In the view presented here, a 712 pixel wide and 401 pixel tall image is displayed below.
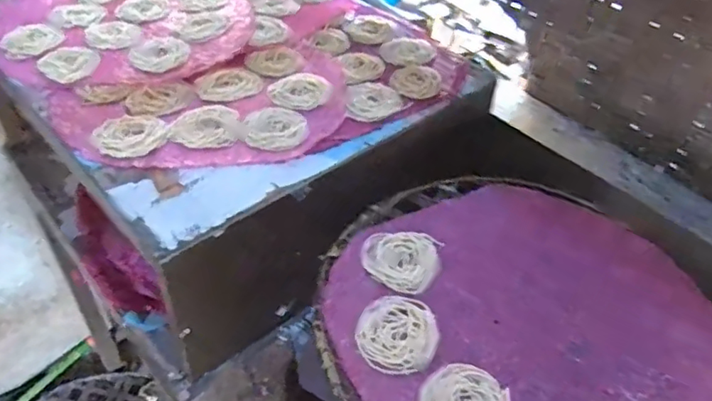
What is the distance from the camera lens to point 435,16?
1216mm

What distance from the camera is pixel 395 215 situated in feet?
2.06

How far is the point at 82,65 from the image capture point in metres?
0.73

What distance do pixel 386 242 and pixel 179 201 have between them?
218 millimetres

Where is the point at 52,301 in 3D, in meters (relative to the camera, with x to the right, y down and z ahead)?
(-0.711, 0.238, 1.370)

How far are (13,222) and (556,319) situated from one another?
3.629 feet

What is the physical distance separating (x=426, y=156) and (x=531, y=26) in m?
0.39

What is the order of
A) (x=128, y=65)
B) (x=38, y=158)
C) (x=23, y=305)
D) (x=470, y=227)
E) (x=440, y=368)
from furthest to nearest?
(x=23, y=305), (x=38, y=158), (x=128, y=65), (x=470, y=227), (x=440, y=368)

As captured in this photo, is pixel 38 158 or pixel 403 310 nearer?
pixel 403 310

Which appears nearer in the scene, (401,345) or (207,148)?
(401,345)

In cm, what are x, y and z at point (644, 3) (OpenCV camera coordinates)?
(42.0, -28.7, 79.8)

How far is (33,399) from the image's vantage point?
55.77 inches

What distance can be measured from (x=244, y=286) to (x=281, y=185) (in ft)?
0.61

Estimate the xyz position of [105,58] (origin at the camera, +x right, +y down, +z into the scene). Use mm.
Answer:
(-325, -184, 749)

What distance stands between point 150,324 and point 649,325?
598 millimetres

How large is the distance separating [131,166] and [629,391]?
541 mm

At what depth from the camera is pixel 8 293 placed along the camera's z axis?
126.8 cm

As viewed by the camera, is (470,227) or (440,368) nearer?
(440,368)

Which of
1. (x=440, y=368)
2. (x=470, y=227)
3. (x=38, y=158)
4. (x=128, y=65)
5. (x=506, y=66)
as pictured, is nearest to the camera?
(x=440, y=368)

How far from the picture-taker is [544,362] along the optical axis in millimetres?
518

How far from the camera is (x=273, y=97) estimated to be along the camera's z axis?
2.329 ft

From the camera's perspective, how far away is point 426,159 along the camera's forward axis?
2.533ft

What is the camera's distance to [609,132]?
949 millimetres
